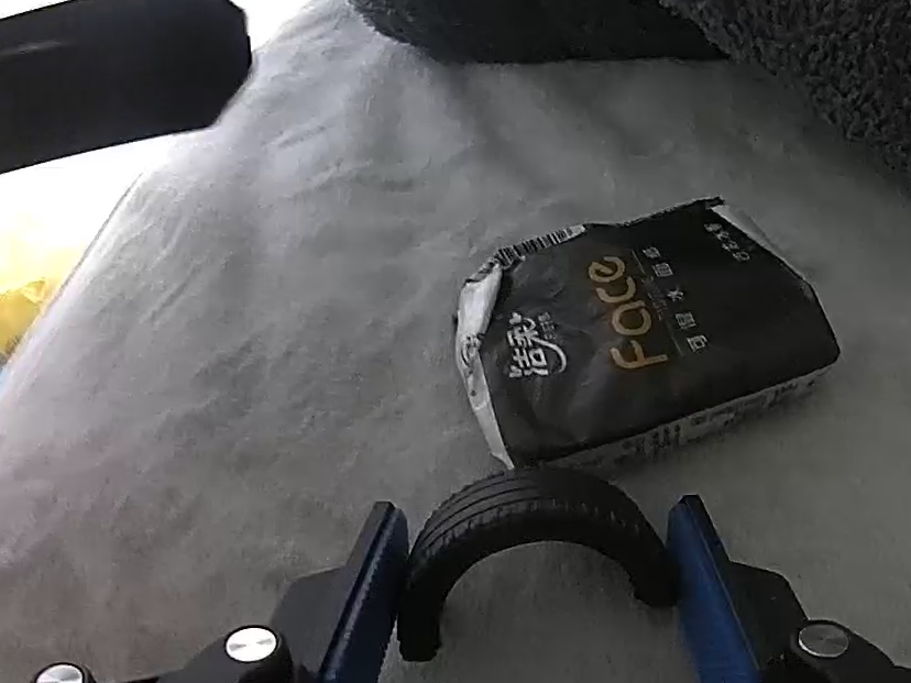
From this view, does the black tissue packet appear wider than 2 in? Write 1 for yes and 0 for no.
=> 1
In the photo, is the yellow bag at x=11, y=279 further right or further left than the black tissue packet?
=> Left
So to get the yellow bag at x=11, y=279 to the black tissue packet, are we moving it closer to the camera or farther from the camera?
=> Closer
